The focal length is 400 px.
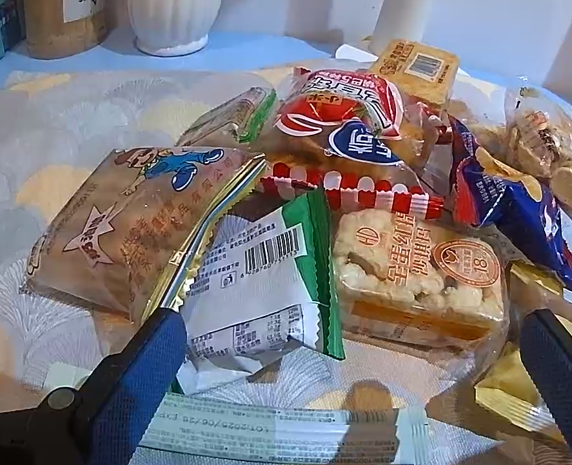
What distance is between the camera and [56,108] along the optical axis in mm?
238

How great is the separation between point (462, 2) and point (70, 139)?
1.398ft

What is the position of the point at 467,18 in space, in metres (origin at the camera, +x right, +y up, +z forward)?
(0.210, 0.254, 0.386)

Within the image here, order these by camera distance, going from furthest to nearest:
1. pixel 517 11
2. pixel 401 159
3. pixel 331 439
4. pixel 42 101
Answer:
pixel 517 11 > pixel 42 101 > pixel 401 159 > pixel 331 439

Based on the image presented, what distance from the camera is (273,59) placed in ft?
1.20

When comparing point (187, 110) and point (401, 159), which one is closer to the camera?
point (401, 159)

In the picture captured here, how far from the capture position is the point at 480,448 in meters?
0.13

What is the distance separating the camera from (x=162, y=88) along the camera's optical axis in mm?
268

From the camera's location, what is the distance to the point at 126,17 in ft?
1.25

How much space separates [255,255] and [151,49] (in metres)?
0.29

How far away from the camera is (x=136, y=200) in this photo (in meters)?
0.14

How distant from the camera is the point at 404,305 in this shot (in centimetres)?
14.2

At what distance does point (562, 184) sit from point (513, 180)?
4.7 centimetres

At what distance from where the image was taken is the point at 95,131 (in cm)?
22.7

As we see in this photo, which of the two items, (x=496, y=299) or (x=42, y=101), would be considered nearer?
(x=496, y=299)

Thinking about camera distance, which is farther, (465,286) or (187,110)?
(187,110)

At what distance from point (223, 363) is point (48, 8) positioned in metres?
0.36

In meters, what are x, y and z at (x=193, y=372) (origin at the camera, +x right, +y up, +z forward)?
(-0.035, -0.052, 0.138)

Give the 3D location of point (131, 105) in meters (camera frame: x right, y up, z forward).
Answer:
(-0.109, 0.084, 0.250)

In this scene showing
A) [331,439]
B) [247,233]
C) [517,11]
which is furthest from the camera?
[517,11]

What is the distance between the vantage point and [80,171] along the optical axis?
204 mm

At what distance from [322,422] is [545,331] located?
8.2cm

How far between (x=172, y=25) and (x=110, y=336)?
28.2 cm
